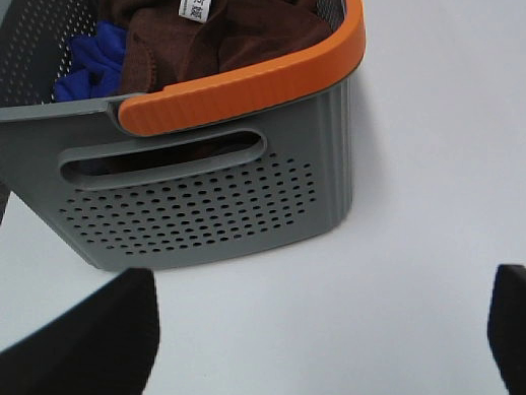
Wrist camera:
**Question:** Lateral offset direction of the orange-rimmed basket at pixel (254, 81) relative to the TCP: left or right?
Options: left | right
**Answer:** left

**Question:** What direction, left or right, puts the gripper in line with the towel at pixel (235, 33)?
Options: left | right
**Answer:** left

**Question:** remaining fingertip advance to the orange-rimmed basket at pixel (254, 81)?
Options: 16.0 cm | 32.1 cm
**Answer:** 16.0 cm

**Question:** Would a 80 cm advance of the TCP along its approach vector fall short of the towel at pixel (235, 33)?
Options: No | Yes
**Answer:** No

